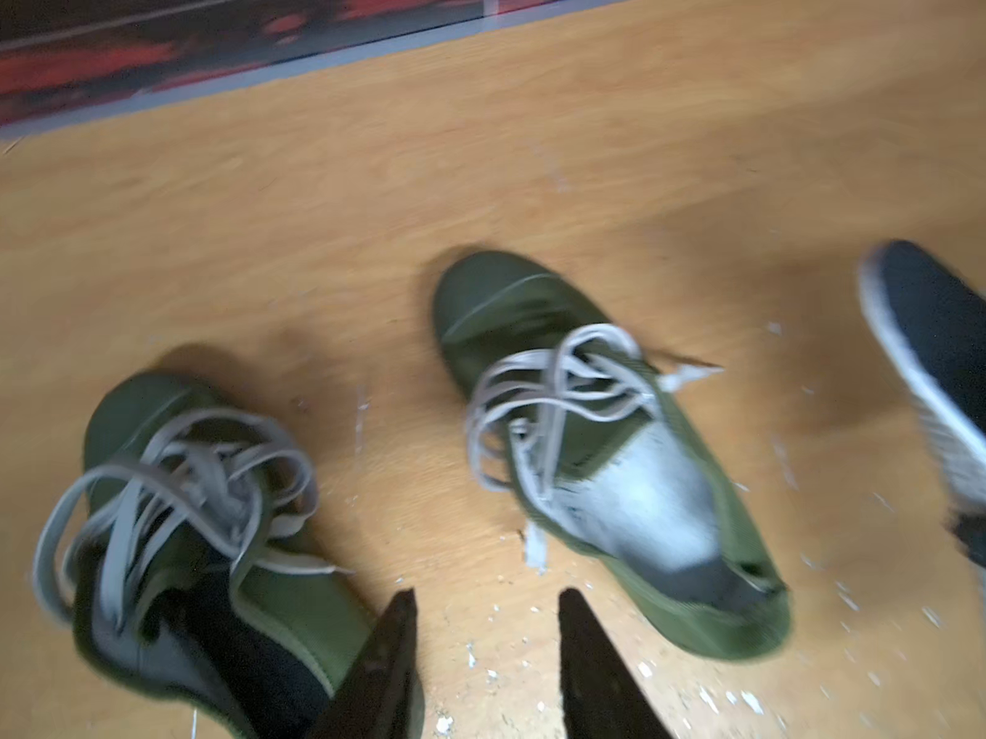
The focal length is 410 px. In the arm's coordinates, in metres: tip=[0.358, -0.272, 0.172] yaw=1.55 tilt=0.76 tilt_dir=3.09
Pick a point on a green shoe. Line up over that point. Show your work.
Green shoe: at (619, 481)
Where the gripper would land: (466, 543)
Gap right in the image ≈ 0.090 m
Gap up in the image ≈ 0.034 m
Image right, in the arm's axes = (cos(yaw), sin(yaw)) = (cos(1.55), sin(1.55)) = (0.021, 1.000)
Image up, in the arm's axes = (-sin(yaw), cos(yaw)) = (-1.000, 0.021)
Move = gap right × image right + gap up × image up = 0.090 × (0.021, 1.000) + 0.034 × (-1.000, 0.021) = (-0.032, 0.091) m
Target = tip + move = (0.358, -0.272) + (-0.032, 0.091) = (0.326, -0.181) m
Length of the move = √((-0.032)² + 0.091²) = 0.096 m
Lined up before the move (within 0.02 m)? 0.096 ≥ 0.02, so no
